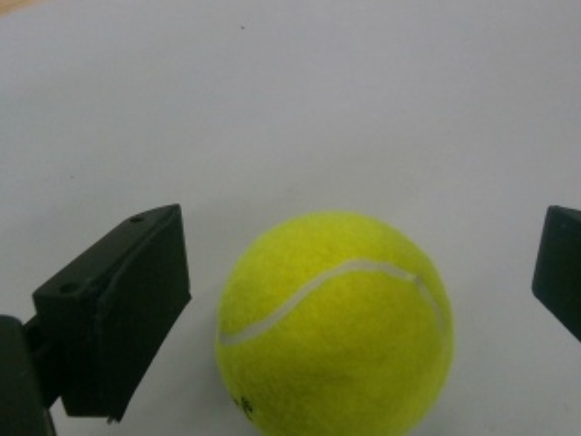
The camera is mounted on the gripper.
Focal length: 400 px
lens-to-point [482, 344] distance: 0.153 m
lens-to-point [491, 280] distance: 0.163 m
lens-to-yellow-green tennis ball at pixel [334, 322] distance: 0.087 m
lens-to-point [420, 238] distance: 0.166 m
